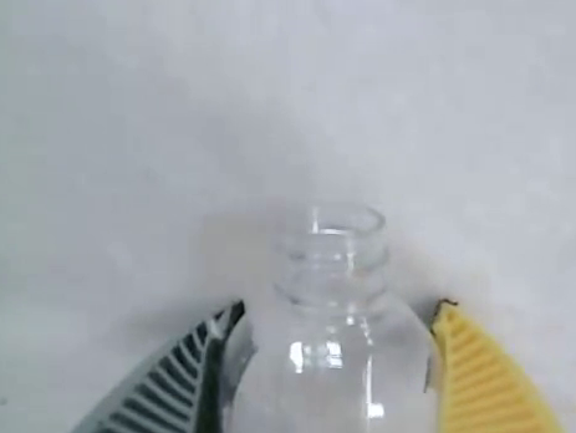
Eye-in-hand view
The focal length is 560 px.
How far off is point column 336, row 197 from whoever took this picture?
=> It's roughly 5.2 in from the lens.
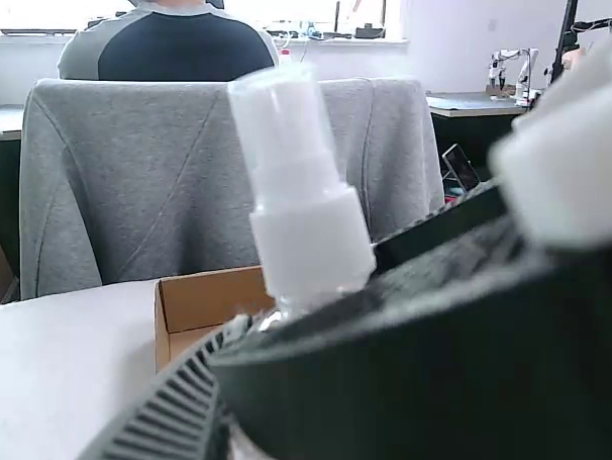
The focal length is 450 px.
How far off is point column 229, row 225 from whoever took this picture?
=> It's roughly 21.4 in from the lens.
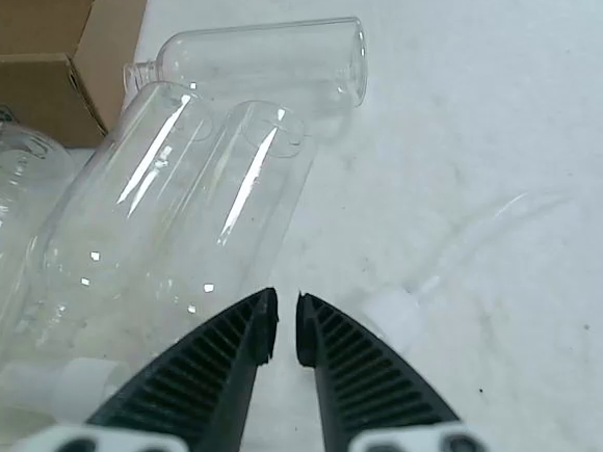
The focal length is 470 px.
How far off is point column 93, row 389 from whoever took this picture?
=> It's roughly 5.9 in from the lens.
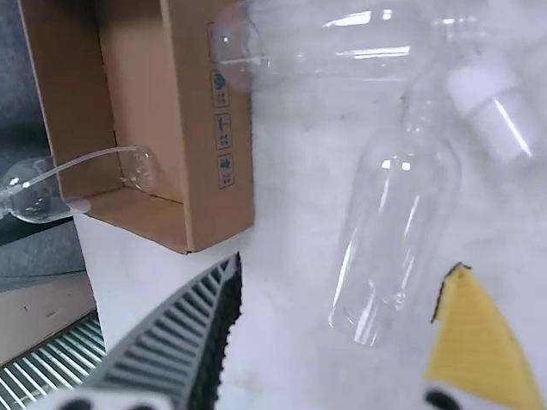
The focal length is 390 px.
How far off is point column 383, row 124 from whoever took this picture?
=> It's roughly 7.5 in from the lens.
